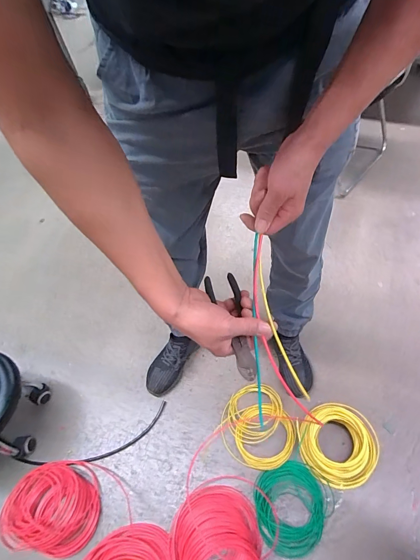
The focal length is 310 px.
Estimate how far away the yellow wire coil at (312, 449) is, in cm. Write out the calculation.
Edges: (338, 403), (339, 490)
Real span ≈ 25.0 cm
Span in pixels = √((339 − 338)² + (490 − 403)²) = 87 px
Distance from the camera = focal length × real span / span in pixels = 310 × 25.0 / 87 = 89.1 cm
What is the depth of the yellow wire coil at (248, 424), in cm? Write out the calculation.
Edges: (262, 384), (261, 471)
Real span ≈ 26.7 cm
Span in pixels = √((262 − 261)² + (471 − 384)²) = 87 px
Distance from the camera = focal length × real span / span in pixels = 310 × 26.7 / 87 = 95.1 cm
